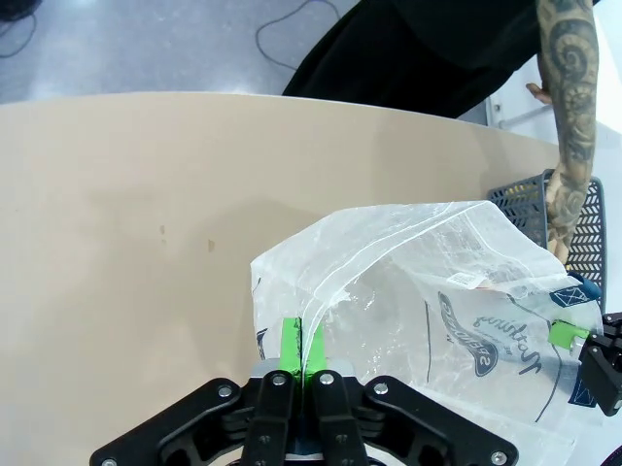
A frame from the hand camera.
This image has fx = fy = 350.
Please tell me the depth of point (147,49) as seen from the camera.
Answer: Approx. 120.7 centimetres.
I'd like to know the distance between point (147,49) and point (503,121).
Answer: Approx. 167.0 centimetres.
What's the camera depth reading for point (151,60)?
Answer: Approx. 121.2 centimetres.
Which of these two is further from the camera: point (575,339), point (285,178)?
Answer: Point (285,178).
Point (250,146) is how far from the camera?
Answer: Approx. 42.5 centimetres.
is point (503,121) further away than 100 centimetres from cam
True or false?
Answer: True.
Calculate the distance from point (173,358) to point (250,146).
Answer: Approx. 27.5 centimetres.
